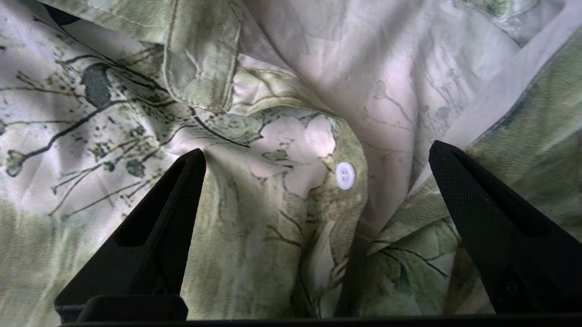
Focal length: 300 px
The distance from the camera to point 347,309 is 13.9 centimetres.
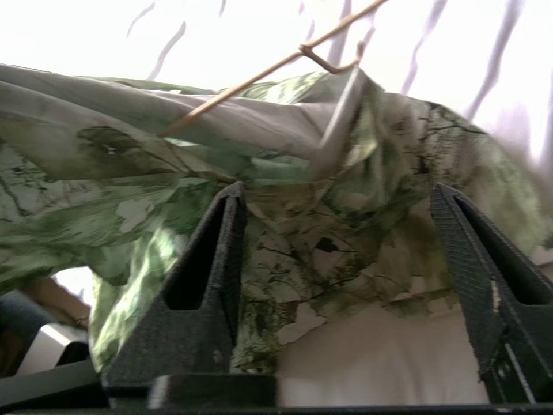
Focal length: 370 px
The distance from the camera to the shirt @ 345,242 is 34.8 centimetres.
